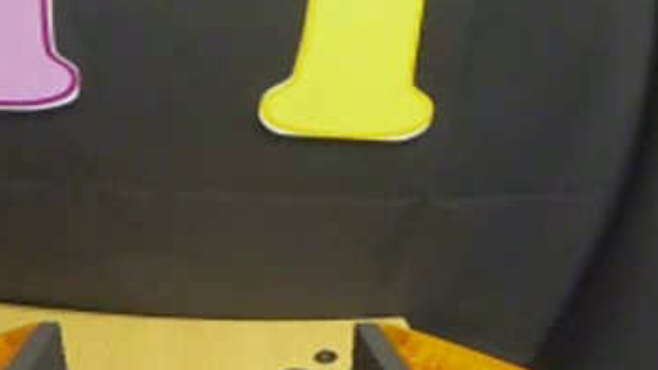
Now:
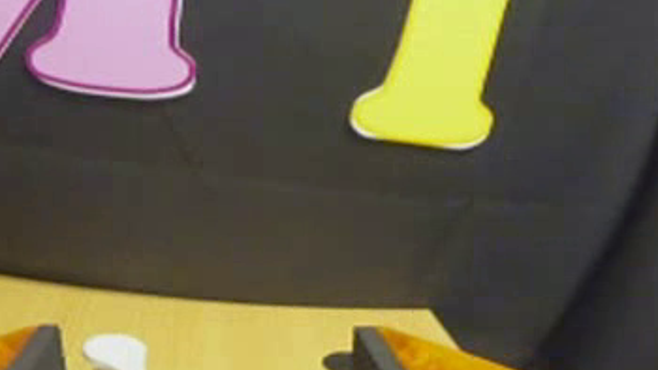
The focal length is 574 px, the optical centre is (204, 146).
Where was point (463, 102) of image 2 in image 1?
[393, 87]
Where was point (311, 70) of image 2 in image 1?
[209, 65]
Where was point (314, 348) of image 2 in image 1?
[266, 366]
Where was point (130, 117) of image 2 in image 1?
[25, 130]
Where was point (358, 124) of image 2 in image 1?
[270, 122]
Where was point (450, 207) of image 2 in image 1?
[400, 206]
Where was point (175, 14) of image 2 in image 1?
[47, 19]
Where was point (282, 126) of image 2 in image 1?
[190, 129]
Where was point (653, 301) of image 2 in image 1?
[657, 294]
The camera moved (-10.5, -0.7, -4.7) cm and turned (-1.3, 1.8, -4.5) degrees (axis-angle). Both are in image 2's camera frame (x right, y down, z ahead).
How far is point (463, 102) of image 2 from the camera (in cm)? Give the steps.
Match in image 1: (393, 87)
Lens distortion: too large to triangulate
Depth: about 53.8 cm
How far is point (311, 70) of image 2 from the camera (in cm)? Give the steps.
Match in image 1: (209, 65)
Lens distortion: too large to triangulate
Depth: about 51.3 cm
